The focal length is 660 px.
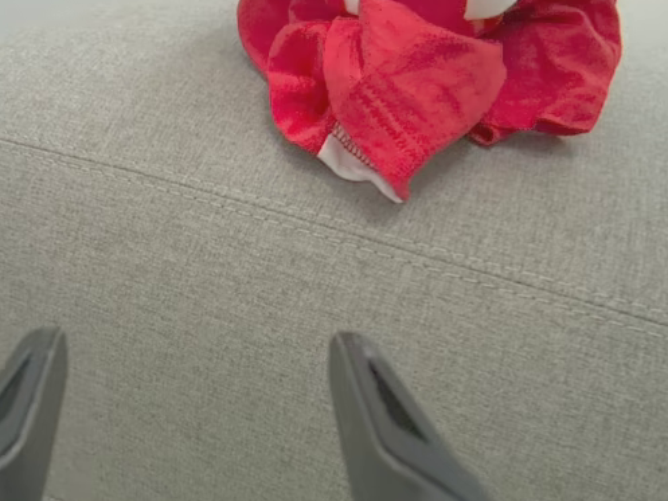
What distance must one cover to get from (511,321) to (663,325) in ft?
0.17

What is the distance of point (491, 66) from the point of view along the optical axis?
26.1cm

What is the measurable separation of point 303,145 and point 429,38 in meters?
0.06

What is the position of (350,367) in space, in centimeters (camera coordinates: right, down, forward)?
(0.2, 1.7, 9.8)

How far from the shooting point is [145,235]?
0.910ft

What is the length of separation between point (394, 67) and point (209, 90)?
0.326ft

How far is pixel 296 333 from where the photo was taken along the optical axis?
267 millimetres

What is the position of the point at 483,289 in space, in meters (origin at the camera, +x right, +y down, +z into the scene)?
(0.054, 0.015, 0.264)

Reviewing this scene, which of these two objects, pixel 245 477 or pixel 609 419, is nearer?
pixel 609 419

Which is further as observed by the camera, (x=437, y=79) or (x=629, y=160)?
(x=629, y=160)

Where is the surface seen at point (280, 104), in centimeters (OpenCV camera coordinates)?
(-2.3, -6.3, 29.3)

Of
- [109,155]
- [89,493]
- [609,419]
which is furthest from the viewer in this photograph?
[89,493]

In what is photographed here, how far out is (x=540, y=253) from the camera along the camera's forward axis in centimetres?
27.1

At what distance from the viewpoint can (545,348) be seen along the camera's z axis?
0.851 feet

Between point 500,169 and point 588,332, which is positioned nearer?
point 588,332

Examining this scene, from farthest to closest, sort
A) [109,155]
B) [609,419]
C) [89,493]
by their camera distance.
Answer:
[89,493] → [109,155] → [609,419]

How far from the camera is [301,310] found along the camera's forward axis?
0.874 ft

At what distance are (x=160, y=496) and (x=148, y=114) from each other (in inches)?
7.44

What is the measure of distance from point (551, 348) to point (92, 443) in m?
0.21

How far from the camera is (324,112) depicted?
0.942 ft

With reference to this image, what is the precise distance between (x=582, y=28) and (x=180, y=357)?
0.696 ft

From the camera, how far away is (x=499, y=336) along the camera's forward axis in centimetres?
26.0

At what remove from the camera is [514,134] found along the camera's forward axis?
31.3 centimetres
